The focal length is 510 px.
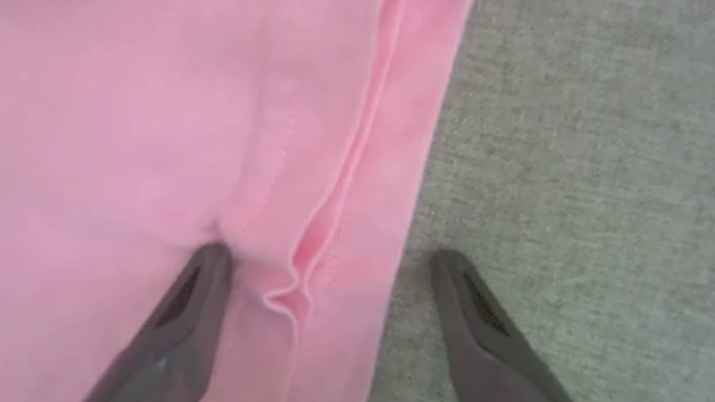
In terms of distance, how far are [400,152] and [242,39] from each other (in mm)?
35

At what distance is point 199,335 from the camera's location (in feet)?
0.252

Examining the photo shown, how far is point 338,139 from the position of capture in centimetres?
9.1

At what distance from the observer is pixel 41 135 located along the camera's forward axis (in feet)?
0.300

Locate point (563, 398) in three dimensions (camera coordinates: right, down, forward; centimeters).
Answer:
(2.8, 2.7, 7.3)

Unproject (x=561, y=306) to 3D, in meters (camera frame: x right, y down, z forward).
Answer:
(0.037, 0.019, 0.096)

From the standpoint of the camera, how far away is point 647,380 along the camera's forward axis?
96mm

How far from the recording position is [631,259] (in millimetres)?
96

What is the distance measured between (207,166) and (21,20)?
0.045 m

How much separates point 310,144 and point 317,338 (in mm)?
36

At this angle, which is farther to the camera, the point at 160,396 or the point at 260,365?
the point at 260,365

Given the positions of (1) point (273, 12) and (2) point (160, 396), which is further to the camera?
(1) point (273, 12)

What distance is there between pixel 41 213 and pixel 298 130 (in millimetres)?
51

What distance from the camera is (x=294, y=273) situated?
91 mm

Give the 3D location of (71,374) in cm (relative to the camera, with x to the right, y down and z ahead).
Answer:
(-5.5, 3.3, 9.2)

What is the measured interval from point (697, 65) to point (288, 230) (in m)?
0.078

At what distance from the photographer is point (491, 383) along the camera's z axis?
0.078m

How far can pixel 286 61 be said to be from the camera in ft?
0.299

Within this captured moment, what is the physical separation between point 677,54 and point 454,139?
0.136 ft

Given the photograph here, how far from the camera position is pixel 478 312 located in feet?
0.285

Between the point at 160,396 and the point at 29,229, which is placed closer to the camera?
the point at 160,396
